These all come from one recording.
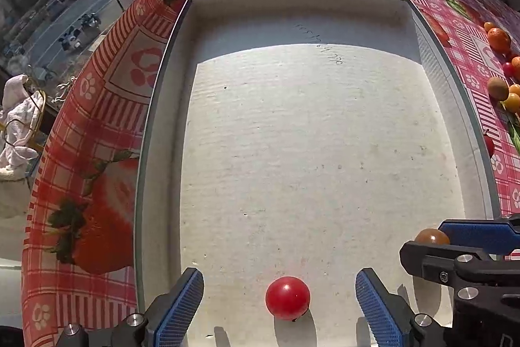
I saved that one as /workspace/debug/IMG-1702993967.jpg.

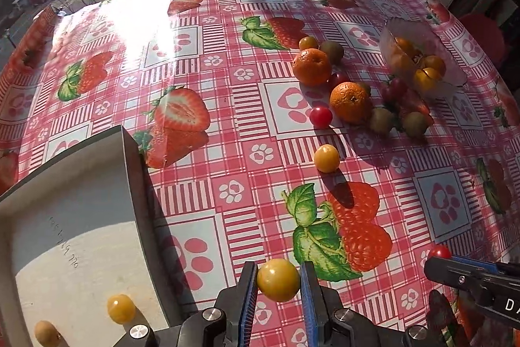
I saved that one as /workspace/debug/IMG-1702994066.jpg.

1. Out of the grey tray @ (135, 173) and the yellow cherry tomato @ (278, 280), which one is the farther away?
the grey tray
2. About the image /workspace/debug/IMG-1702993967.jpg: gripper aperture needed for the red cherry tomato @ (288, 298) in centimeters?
about 2.3 centimetres
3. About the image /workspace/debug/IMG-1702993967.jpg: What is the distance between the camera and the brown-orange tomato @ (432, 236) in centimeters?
about 11.7 centimetres
